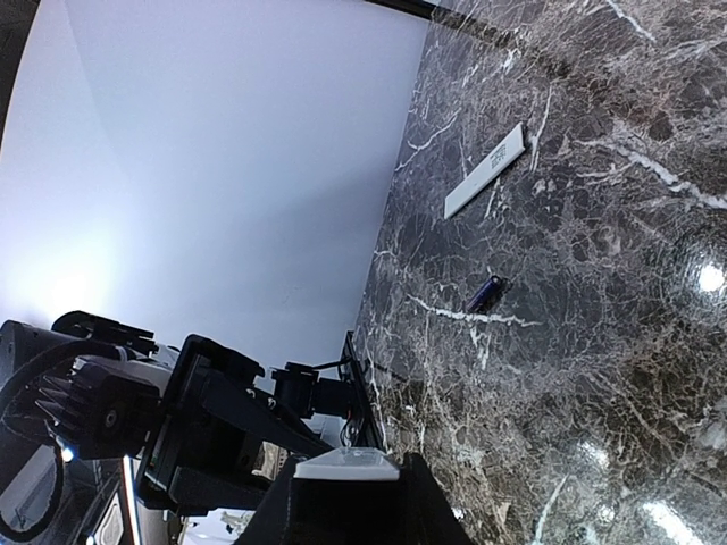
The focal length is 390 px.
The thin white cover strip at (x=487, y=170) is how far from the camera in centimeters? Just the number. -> 32.8
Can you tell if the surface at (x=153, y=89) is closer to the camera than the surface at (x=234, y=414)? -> No
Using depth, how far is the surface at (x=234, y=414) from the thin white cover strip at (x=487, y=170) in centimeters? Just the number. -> 28.6
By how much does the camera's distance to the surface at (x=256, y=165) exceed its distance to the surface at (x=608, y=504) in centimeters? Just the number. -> 60.2
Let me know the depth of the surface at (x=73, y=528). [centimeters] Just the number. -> 323.0
